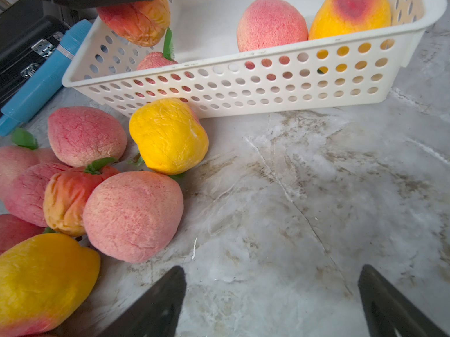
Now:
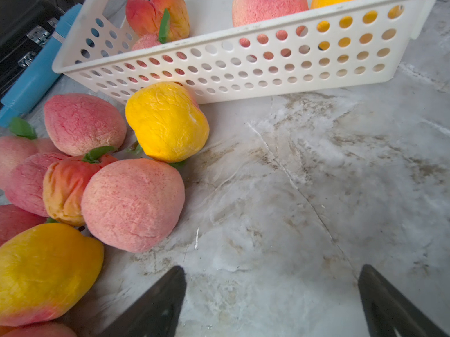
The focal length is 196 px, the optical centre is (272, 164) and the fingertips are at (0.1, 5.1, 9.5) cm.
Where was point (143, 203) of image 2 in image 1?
[144, 214]
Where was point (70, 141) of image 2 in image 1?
[72, 153]
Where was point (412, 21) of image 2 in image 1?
[402, 52]
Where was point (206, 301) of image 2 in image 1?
[202, 311]
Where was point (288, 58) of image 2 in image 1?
[289, 79]
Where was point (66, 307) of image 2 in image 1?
[61, 318]
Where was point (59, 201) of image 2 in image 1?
[60, 212]
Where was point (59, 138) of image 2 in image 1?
[61, 149]
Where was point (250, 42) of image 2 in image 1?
[255, 65]
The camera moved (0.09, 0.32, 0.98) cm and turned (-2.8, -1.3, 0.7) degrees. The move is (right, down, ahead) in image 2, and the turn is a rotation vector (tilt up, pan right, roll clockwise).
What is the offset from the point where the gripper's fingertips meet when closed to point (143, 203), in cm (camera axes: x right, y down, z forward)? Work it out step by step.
Same point in image 1: (144, 214)
Lens distortion: small
Without the rotation = (144, 214) rotated by (2.8, 1.3, -0.7) degrees = (152, 205)
Shift in x = 152 - 143 = 9 px, too small to triangulate
Estimated depth ≈ 14.9 cm
Right of the camera ≈ -9.8 cm
Down from the camera ≈ 2.7 cm
From the fingertips = (right, down, depth) - fingertips = (-9.8, 2.7, 14.9) - (0.1, 5.1, 9.5) = (-9.9, -2.4, 5.4) cm
Between the fingers? no
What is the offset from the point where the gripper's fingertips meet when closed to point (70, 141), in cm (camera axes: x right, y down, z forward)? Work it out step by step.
Same point in image 1: (72, 153)
Lens distortion: small
Without the rotation = (72, 153) rotated by (2.8, 1.3, -0.7) degrees = (80, 146)
Shift in x = 80 - 70 = 10 px
Pixels from centre = 80 - 272 = -192 px
Depth = (focal length × move right - pixels from centre × move ahead) / shift = (196 × 0.09 - (-192) × 0.98) / 10 = (17.64 - (-188.16)) / 10 = 205.8 / 10 = 20.6 cm
Right of the camera ≈ -21.3 cm
Down from the camera ≈ -2.2 cm
From the fingertips = (right, down, depth) - fingertips = (-21.3, -2.2, 20.6) - (0.1, 5.1, 9.5) = (-21.4, -7.3, 11.1) cm
Between the fingers? no
